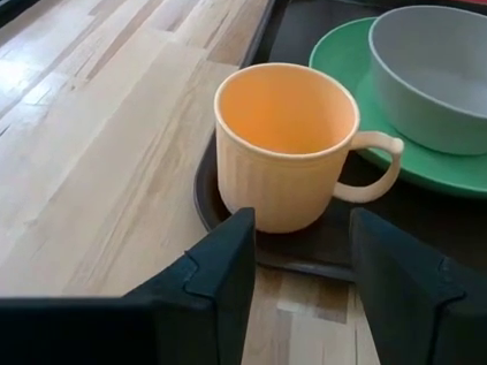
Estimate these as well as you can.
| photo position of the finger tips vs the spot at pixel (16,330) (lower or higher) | higher |
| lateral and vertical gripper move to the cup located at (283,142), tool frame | left: 0.4 cm and down: 2.6 cm |
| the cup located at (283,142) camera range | 28.3 cm |
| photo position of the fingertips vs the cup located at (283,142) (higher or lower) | lower |
